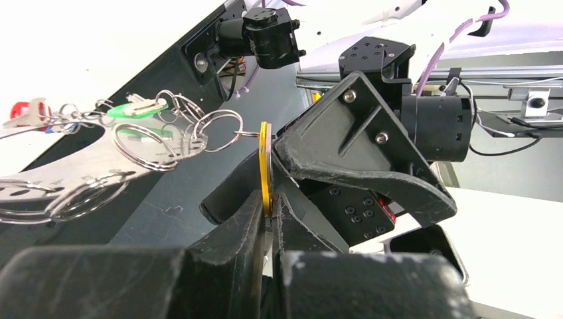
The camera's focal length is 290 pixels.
Which of point column 413, row 109 and the pale key @ column 36, row 109 is the camera farther from?
pale key @ column 36, row 109
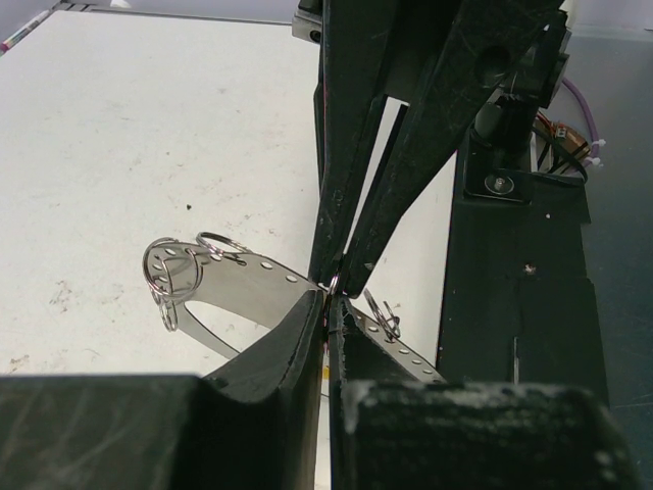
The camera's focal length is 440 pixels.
Which of point column 205, row 34 and point column 319, row 20 is the camera farther from?
point column 205, row 34
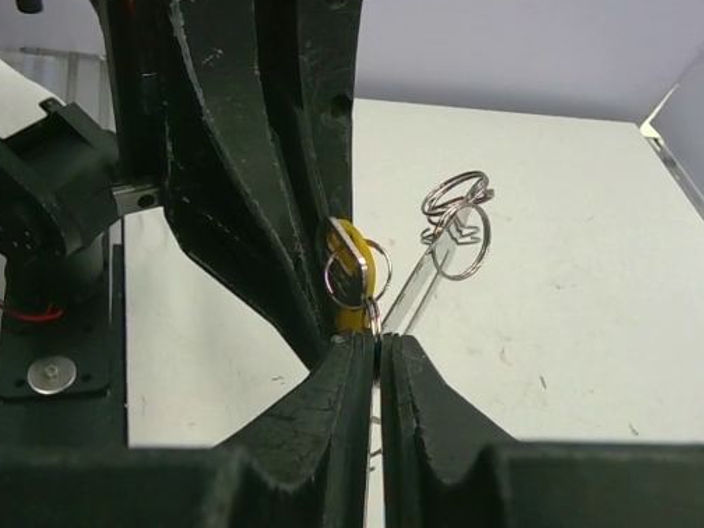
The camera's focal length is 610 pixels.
Which of point column 664, row 196 and point column 280, row 236 is the camera farther from?
point column 664, row 196
